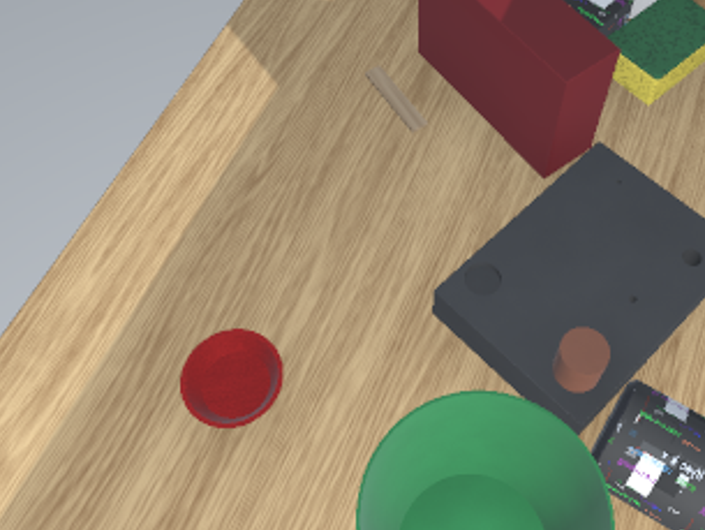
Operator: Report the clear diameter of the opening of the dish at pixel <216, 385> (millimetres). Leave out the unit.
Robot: 67
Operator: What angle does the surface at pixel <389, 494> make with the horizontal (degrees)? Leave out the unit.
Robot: 81
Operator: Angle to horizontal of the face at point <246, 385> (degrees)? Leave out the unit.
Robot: 0
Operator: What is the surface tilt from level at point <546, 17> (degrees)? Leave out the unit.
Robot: 0
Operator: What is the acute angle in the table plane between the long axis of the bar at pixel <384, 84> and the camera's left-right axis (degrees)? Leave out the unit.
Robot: 59
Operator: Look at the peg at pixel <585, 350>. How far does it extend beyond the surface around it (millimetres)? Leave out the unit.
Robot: 35
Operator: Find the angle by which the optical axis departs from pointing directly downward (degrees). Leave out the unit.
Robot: 28
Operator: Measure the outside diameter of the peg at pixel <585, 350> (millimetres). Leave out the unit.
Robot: 33
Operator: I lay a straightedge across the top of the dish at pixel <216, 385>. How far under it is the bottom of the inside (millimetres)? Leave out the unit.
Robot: 16
